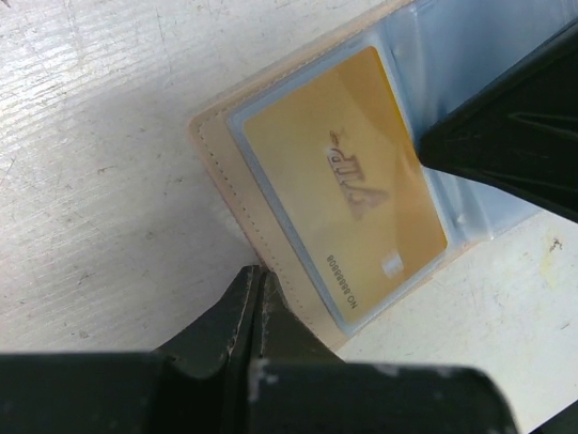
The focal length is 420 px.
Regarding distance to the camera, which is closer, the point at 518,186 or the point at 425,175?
the point at 518,186

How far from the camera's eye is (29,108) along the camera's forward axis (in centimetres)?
11.5

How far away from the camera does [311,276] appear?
154 mm

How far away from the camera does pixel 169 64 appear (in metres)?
0.126

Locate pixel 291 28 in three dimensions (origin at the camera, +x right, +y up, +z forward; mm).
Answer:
(1, 61, 138)

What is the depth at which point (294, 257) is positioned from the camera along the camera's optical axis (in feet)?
0.496

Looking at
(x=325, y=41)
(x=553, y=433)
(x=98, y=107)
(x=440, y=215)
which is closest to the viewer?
(x=98, y=107)

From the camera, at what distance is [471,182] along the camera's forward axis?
17.1cm

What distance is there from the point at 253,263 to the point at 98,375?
0.119 meters

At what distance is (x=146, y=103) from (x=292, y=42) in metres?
0.051

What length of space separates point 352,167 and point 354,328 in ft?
0.208

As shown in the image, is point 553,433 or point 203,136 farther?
point 553,433

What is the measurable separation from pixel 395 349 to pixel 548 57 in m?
0.125

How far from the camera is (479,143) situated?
5.38 inches

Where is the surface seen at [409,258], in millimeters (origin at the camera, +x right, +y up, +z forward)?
(47, -16, 166)

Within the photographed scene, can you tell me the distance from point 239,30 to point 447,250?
11.7 centimetres

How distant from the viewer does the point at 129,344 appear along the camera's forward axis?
14.0 cm

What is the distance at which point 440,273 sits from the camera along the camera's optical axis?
18.4 centimetres

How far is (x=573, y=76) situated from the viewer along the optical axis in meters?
0.110

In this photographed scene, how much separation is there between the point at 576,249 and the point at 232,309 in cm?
19.2

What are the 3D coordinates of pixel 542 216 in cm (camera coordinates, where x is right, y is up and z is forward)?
(11.8, 0.0, 19.9)

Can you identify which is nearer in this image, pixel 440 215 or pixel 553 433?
pixel 440 215

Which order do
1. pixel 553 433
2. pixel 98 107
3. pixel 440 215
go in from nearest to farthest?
pixel 98 107 < pixel 440 215 < pixel 553 433
